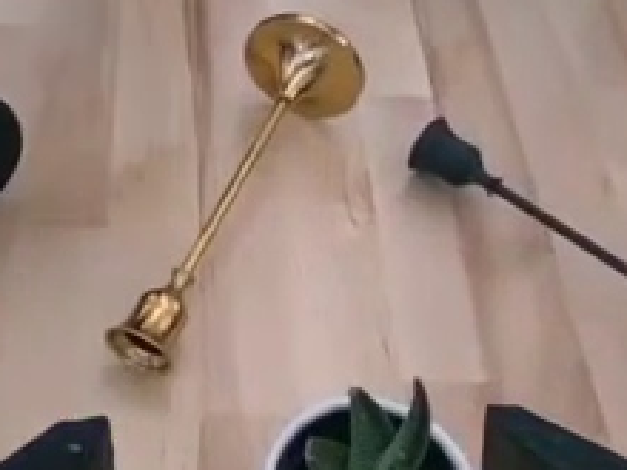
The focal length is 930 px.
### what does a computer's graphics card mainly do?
it mainly handles drawing the images that get shown on the screen.

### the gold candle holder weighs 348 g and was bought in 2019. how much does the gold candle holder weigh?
the gold candle holder weighs 348 g.

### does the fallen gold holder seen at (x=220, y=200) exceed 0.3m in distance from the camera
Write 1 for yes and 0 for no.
1

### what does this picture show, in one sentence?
it shows a gold candle holder and a dark one lying on a pale wooden surface, with a small potted plant near the gripper.

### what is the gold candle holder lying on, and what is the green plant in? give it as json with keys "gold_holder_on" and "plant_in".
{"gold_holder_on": "light wooden surface", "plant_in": "white-rimmed pot"}

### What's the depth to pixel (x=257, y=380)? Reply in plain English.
The estimated depth of pixel (x=257, y=380) from the camera is 0.415m.

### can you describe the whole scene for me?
a shiny gold candle holder lies on its side on a light wooden surface, with a dark one lying to its right. a green plant in a white-rimmed pot is at the bottom, between two dark gripper fingers. part of a black rounded object also shows at the left edge.

